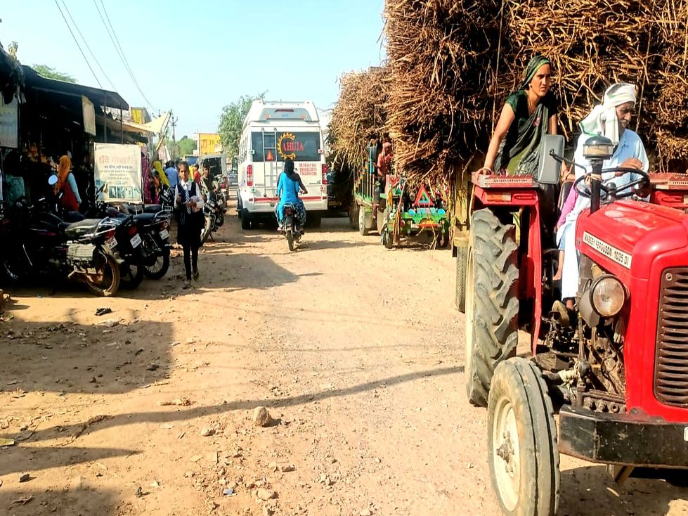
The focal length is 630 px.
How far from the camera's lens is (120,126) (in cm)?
1949

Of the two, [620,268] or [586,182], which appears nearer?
[620,268]

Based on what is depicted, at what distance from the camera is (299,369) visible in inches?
224

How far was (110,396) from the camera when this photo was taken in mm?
5043

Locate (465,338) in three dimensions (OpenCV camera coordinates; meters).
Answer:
(1.18, 0.78, 6.06)

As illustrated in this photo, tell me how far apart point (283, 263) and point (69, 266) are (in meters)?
3.87

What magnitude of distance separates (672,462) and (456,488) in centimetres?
144

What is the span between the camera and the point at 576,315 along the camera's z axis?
3625 millimetres

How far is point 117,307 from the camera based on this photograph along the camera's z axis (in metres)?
8.09

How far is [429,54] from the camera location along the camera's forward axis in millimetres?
6194

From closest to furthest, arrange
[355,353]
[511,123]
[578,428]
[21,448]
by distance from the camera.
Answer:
1. [578,428]
2. [21,448]
3. [511,123]
4. [355,353]

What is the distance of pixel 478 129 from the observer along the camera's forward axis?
6515mm

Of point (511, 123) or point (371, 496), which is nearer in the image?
point (371, 496)

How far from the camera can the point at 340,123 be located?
59.7 ft

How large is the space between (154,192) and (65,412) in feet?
42.6

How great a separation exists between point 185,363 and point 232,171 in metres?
33.3

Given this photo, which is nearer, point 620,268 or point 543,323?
point 620,268

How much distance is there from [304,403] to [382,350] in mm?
1516

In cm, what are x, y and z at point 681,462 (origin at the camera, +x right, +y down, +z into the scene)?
(130, 79, 240)

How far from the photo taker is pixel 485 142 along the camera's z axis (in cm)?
672

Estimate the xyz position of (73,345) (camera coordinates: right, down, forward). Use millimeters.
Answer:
(-2745, 886, 6492)

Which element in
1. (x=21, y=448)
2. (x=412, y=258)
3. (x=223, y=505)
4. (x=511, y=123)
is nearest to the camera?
(x=223, y=505)

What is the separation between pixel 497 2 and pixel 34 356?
18.5 feet
